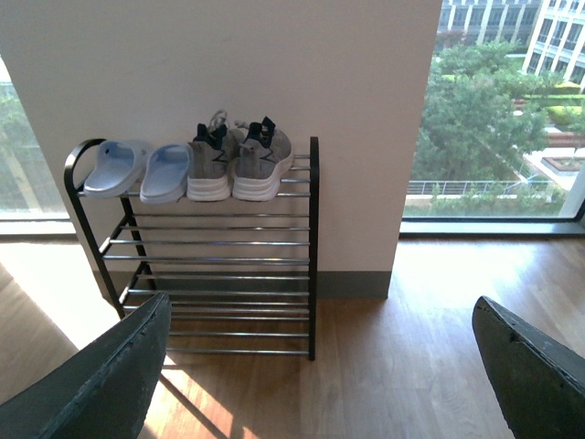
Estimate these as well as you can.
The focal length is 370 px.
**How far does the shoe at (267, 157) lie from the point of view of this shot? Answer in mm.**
661 millimeters

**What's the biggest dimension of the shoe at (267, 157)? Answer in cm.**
14.8 centimeters

